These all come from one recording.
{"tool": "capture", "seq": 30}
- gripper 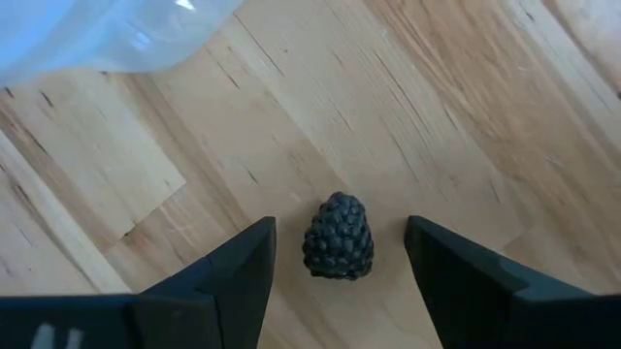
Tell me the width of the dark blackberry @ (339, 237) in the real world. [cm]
2.1 cm.

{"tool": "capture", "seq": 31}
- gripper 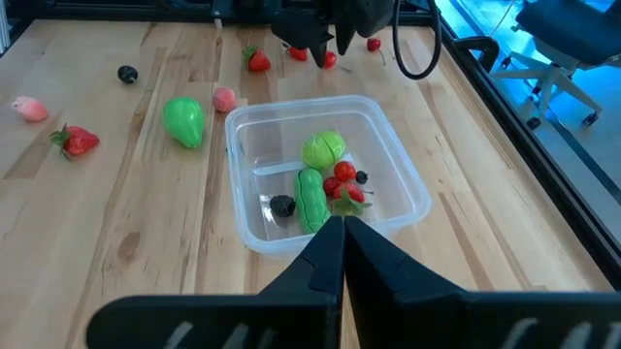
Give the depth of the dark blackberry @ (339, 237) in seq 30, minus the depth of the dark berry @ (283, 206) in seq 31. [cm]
-22.9 cm.

